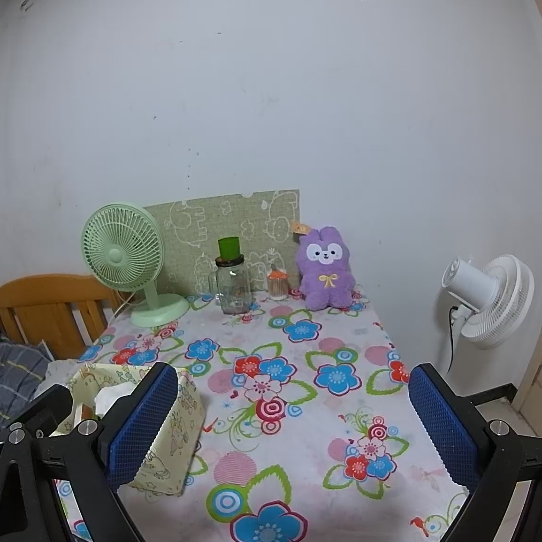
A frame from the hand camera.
- Please work out how wide the purple plush bunny at (326, 271) is. Give it in mm. Number only.
= 126
- Please give distance of the purple plush bunny at (326, 271) from the pale yellow fabric box at (181, 435). Give it in mm. Number only.
= 502
